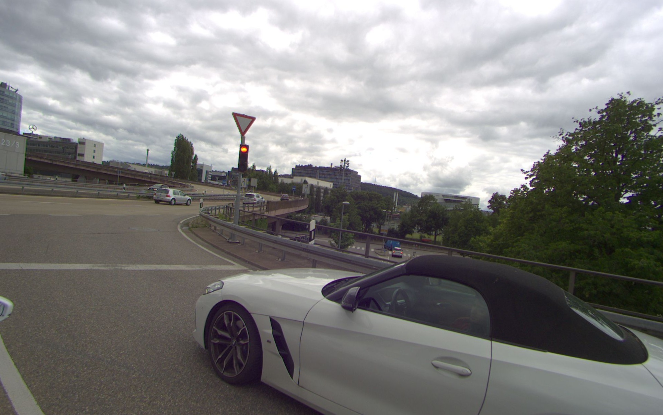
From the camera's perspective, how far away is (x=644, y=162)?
14276 mm

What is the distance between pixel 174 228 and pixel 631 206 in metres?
20.0

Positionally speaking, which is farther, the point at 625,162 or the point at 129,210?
the point at 129,210

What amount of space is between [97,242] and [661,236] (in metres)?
18.5

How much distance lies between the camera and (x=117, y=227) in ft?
42.1

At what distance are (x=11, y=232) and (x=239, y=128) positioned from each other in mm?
6708

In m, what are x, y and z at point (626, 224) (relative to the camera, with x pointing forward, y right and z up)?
(12.14, 10.47, -0.27)

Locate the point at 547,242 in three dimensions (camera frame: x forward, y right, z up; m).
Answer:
(17.02, 10.69, -1.26)

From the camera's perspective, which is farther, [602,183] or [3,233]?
[602,183]

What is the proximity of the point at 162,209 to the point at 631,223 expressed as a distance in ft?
90.1

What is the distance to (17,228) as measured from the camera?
943cm

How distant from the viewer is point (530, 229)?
70.4 feet

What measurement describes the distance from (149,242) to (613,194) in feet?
55.4

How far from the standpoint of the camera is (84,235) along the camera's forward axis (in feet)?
31.7

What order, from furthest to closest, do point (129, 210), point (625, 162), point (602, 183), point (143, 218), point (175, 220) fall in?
point (129, 210) → point (175, 220) → point (143, 218) → point (602, 183) → point (625, 162)

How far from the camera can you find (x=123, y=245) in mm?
9009

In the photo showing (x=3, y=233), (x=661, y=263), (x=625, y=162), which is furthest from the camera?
(x=625, y=162)

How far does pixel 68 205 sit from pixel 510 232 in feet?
90.9

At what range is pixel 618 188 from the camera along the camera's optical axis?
622 inches

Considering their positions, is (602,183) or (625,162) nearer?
(625,162)

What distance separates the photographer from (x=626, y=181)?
13965 millimetres

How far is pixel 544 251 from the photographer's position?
45.5ft

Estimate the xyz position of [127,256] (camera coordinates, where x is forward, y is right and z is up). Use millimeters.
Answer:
(7749, -4660, -857)
